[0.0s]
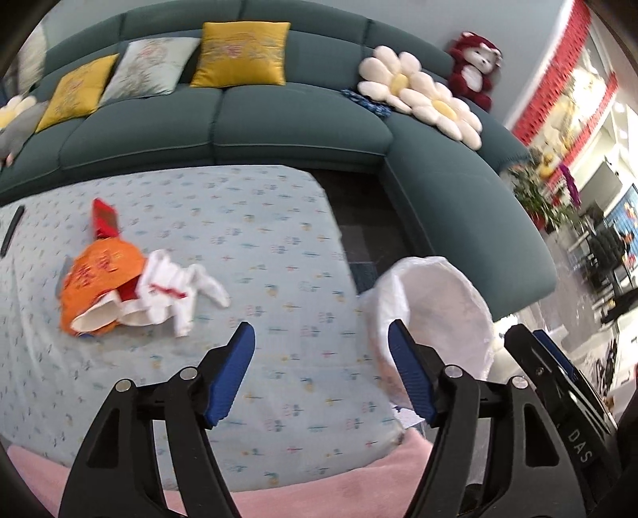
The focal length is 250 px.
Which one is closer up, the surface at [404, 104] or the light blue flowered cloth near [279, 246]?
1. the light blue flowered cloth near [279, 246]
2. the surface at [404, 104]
1
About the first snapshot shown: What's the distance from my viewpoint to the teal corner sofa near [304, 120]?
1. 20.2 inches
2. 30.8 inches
2
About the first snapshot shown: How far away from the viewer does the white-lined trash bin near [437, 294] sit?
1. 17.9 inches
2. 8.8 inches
1
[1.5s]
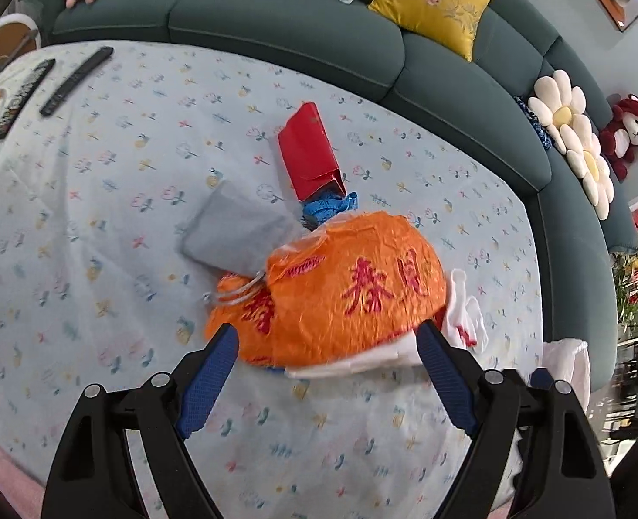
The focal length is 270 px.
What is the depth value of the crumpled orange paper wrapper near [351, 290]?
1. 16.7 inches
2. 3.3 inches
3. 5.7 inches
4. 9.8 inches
3
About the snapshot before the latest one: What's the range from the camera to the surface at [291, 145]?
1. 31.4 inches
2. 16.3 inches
1
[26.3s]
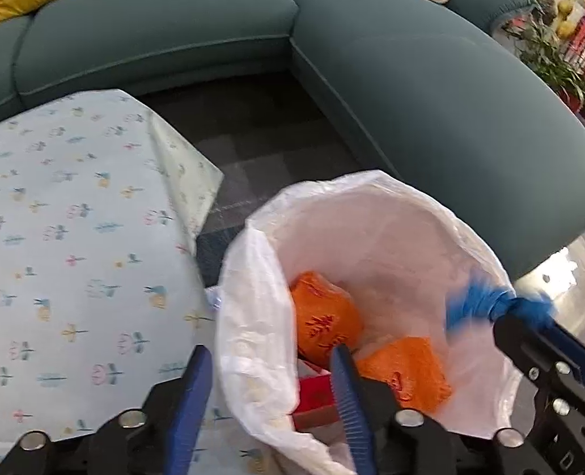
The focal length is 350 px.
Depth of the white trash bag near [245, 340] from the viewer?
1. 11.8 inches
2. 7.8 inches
2
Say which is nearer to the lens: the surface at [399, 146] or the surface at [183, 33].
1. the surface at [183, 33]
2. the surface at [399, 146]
2
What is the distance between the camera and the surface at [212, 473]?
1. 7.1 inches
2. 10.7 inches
1
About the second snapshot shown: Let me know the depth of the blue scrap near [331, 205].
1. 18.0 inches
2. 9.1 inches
2
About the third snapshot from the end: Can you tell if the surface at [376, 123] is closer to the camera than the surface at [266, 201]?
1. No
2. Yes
1
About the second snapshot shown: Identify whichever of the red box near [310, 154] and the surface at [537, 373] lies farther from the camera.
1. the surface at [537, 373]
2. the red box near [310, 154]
2
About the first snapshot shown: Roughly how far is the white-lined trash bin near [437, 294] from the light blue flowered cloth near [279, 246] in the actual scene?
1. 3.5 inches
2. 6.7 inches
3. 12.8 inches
3
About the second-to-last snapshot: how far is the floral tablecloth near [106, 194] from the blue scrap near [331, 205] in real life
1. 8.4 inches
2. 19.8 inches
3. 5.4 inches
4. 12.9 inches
1
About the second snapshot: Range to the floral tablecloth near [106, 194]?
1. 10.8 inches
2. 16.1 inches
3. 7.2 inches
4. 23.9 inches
3
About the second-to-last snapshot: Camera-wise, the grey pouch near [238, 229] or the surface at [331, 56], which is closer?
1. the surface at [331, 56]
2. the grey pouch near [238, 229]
2
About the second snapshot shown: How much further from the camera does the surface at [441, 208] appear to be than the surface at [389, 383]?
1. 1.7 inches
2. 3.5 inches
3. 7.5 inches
2
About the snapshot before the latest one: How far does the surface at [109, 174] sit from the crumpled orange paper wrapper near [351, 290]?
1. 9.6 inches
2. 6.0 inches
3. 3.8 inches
1
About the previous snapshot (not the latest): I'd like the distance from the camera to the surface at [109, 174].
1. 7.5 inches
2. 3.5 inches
1
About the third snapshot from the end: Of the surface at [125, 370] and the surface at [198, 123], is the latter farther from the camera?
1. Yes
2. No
1
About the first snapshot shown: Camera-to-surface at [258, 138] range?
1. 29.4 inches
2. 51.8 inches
1
